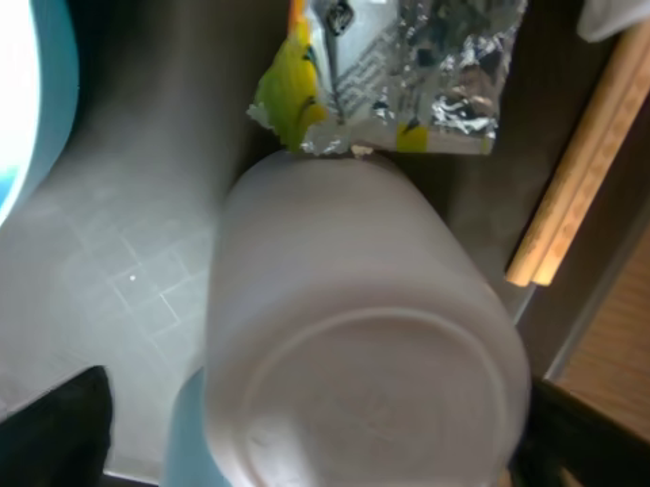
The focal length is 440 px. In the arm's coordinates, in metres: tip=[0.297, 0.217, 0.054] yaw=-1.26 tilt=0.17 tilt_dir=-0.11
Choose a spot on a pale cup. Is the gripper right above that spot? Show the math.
Pale cup: at (366, 353)
Where the gripper would land: (305, 402)
Gap right in the picture ≈ 0.008 m
Gap up in the picture ≈ 0.025 m
Picture right, in the arm's axes = (cos(yaw), sin(yaw)) = (cos(-1.26), sin(-1.26)) = (0.306, -0.952)
Picture up, in the arm's axes = (-sin(yaw), cos(yaw)) = (0.952, 0.306)
Move = gap right · picture right + gap up · picture up = 0.008 · (0.306, -0.952) + 0.025 · (0.952, 0.306) = (0.026, 0.000) m
Target = tip + move = (0.297, 0.217) + (0.026, 0.000) = (0.323, 0.217) m
Length of the move = √(0.026² + 0.000²) = 0.026 m
Lined up (within 0.02 m)? 0.026 ≥ 0.02, so no
